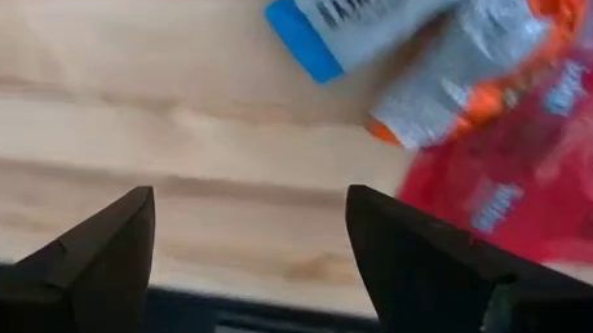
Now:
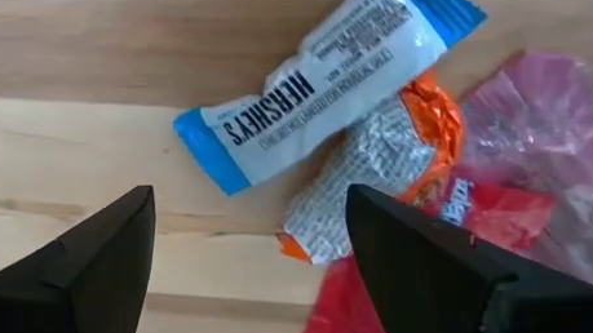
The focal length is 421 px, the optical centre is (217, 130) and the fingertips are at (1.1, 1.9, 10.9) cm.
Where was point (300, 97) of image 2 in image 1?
out of view
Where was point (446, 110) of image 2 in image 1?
out of view
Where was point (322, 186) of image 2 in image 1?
[420, 71]
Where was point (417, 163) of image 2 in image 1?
[529, 41]
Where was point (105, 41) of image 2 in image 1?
out of view
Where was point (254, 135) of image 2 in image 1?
[350, 18]
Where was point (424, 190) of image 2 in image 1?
[532, 72]
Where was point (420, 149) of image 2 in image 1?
[533, 26]
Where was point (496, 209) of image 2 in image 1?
out of view
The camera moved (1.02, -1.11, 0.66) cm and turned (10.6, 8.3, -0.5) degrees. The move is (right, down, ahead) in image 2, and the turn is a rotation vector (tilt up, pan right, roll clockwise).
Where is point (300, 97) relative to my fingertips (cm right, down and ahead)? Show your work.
Same point in image 1: out of view, so can't triangulate
Depth by eye ≈ 12.0 cm
Right of the camera = (x - centre x) * depth / focal length = (300 - 217) * 12.0 / 421 = 2.4 cm
Down from the camera = (y - centre y) * depth / focal length = (97 - 130) * 12.0 / 421 = -0.9 cm
From the fingertips = (right, down, depth) - fingertips = (2.4, -0.9, 12.0) - (1.1, 1.9, 10.9) = (1.3, -2.8, 1.1) cm
Between the fingers? no
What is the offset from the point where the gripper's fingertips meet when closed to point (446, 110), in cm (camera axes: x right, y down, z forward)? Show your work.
Same point in image 1: out of view, so can't triangulate
Depth by eye ≈ 12.7 cm
Right of the camera = (x - centre x) * depth / focal length = (446 - 217) * 12.7 / 421 = 6.9 cm
Down from the camera = (y - centre y) * depth / focal length = (110 - 130) * 12.7 / 421 = -0.6 cm
From the fingertips = (right, down, depth) - fingertips = (6.9, -0.6, 12.7) - (1.1, 1.9, 10.9) = (5.8, -2.5, 1.8) cm
Between the fingers? no
